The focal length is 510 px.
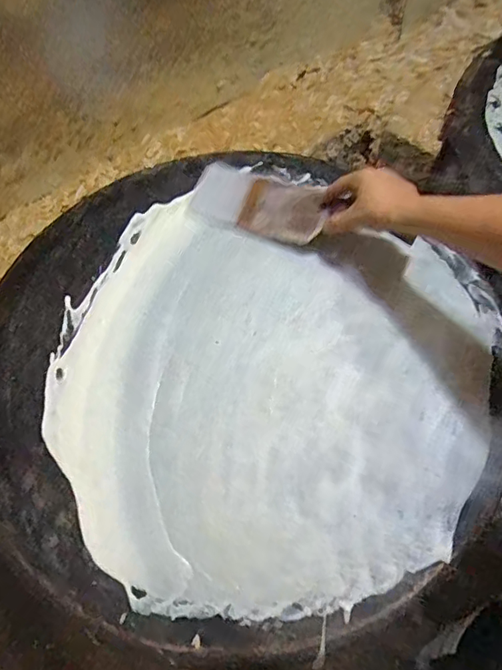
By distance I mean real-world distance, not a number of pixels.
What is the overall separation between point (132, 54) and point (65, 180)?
23.3 centimetres

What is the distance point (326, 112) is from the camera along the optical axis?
0.93 meters

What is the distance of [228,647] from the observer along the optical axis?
45.8 cm

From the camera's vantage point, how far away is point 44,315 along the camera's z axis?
2.036ft

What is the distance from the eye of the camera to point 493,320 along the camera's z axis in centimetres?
59.9

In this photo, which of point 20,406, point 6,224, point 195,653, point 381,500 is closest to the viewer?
point 195,653

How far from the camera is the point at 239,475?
522 mm

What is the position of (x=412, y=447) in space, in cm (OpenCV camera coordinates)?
(17.0, 11.8, 53.5)

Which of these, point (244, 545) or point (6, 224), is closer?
point (244, 545)

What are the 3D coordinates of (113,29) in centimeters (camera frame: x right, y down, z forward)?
(-21.4, -47.5, 79.1)

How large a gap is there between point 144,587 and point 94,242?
0.43m

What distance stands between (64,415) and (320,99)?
2.522 ft

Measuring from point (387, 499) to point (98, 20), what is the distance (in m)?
0.79

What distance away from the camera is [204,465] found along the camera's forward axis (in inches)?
20.79

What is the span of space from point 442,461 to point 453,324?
0.17 m

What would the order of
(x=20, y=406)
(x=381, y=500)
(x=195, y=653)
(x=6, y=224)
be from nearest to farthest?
(x=195, y=653), (x=381, y=500), (x=20, y=406), (x=6, y=224)

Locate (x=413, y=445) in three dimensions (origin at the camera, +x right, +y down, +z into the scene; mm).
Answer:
(172, 117, 536)

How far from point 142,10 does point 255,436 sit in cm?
67.7

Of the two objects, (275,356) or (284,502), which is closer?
(284,502)

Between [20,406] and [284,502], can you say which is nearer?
[284,502]

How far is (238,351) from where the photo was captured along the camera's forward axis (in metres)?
0.59

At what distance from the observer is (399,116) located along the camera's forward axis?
3.063ft

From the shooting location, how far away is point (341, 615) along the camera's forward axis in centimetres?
46.4
